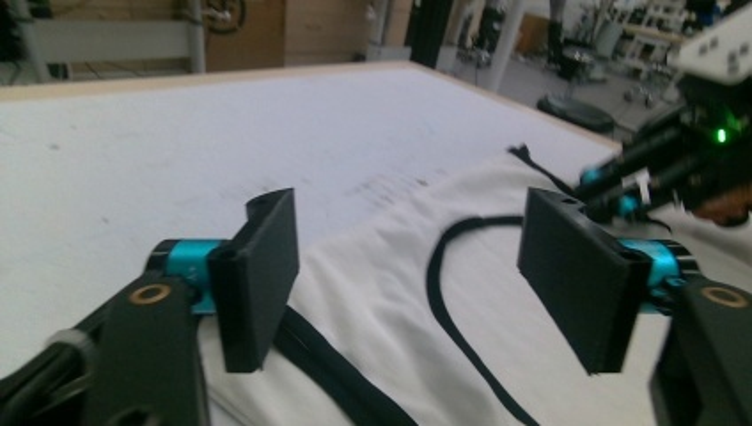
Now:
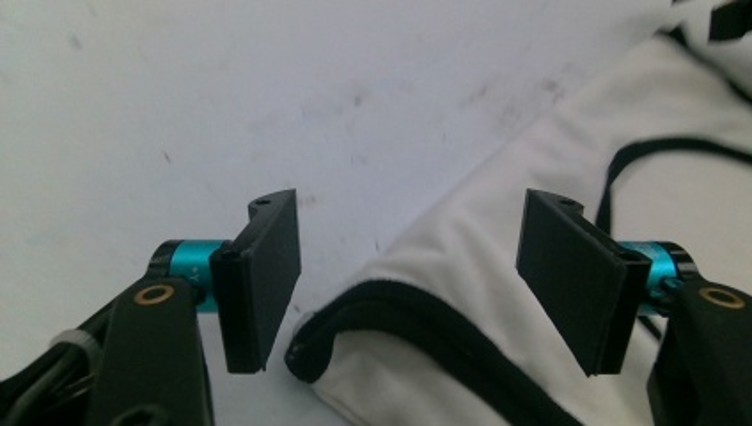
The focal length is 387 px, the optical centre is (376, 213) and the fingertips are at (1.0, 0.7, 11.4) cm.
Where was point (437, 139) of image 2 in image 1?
[322, 214]
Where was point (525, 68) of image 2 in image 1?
[403, 170]
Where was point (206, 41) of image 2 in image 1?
[156, 148]
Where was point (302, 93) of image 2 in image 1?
[222, 182]
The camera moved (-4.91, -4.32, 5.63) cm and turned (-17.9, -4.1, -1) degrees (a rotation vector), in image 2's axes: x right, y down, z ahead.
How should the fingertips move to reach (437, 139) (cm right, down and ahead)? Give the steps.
Match in image 1: (322, 214)
Lens distortion: small
With the camera's turn undone = (322, 214) rotated by (17.9, 4.1, 1) degrees = (349, 89)
Disparity in x = 349 - 437 = -88 px
Pixels from centre = 349 - 376 = -27 px
Depth = (focal length × move right - pixels from centre × move ahead) / disparity = (387 × (-4.91) - (-27) × 5.63) / (-88) = (-1900.17 - (-152.01)) / (-88) = -1748.16 / (-88) = 19.9 cm
Right of the camera = (x - centre x) × depth / focal length = (437 - 376) × 19.9 / 387 = 3.1 cm
Down from the camera = (y - centre y) × depth / focal length = (139 - 213) × 19.9 / 387 = -3.8 cm
From the fingertips = (right, down, depth) - fingertips = (3.1, -3.8, 19.9) - (1.0, 0.7, 11.4) = (2.1, -4.5, 8.5) cm
Between the fingers? no
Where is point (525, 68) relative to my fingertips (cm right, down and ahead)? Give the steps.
Match in image 1: (403, 170)
Lens distortion: small
With the camera's turn undone = (403, 170) rotated by (17.9, 4.1, 1) degrees = (437, 39)
Disparity in x = 437 - 525 = -88 px
Pixels from centre = 437 - 376 = 61 px
Depth = (focal length × move right - pixels from centre × move ahead) / disparity = (387 × (-4.91) - 61 × 5.63) / (-88) = (-1900.17 - 343.43) / (-88) = -2243.6 / (-88) = 25.5 cm
Right of the camera = (x - centre x) × depth / focal length = (525 - 376) × 25.5 / 387 = 9.8 cm
Down from the camera = (y - centre y) × depth / focal length = (68 - 213) × 25.5 / 387 = -9.6 cm
From the fingertips = (right, down, depth) - fingertips = (9.8, -9.6, 25.5) - (1.0, 0.7, 11.4) = (8.8, -10.3, 14.1) cm
Between the fingers? no
